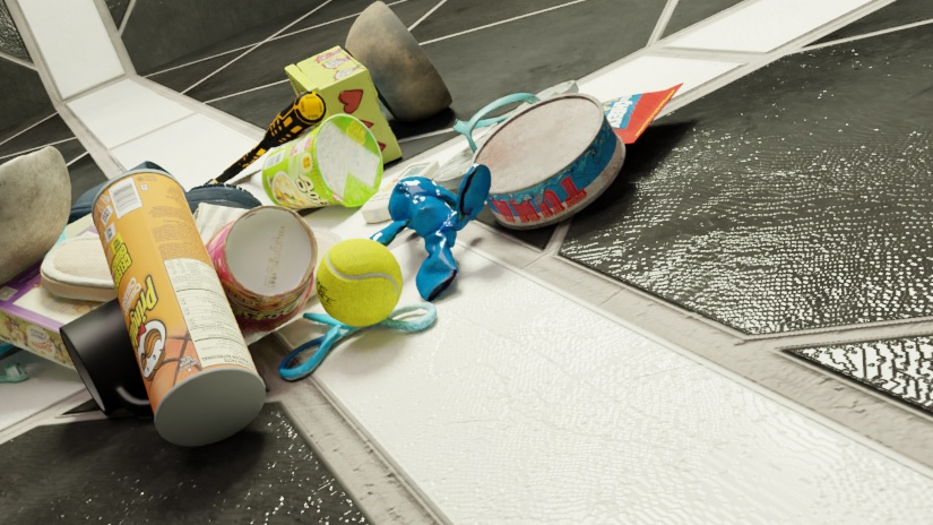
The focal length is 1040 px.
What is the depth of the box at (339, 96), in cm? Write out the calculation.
Edges: (286, 67), (402, 155)
Physical span parallel to the image plane ~ 18.0 cm
Span in the image = sqrt((402 - 286)**2 + (155 - 67)**2) = 146 px
Depth = focal length * physical span / span in the image = 1040 * 18.0 / 146 = 128.2 cm
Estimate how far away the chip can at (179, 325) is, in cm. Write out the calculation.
Edges: (114, 180), (224, 440)
Physical span parallel to the image plane ~ 20.6 cm
Span in the image = sqrt((224 - 114)**2 + (440 - 180)**2) = 282 px
Depth = focal length * physical span / span in the image = 1040 * 20.6 / 282 = 76.0 cm
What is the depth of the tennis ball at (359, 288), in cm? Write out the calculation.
Edges: (359, 238), (359, 327)
Physical span parallel to the image plane ~ 6.6 cm
Span in the image = 327 - 238 = 89 px
Depth = focal length * physical span / span in the image = 1040 * 6.6 / 89 = 77.1 cm
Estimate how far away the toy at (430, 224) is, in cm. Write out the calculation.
Edges: (485, 165), (423, 299)
Physical span parallel to the image plane ~ 12.5 cm
Span in the image = sqrt((485 - 423)**2 + (299 - 165)**2) = 148 px
Depth = focal length * physical span / span in the image = 1040 * 12.5 / 148 = 87.8 cm
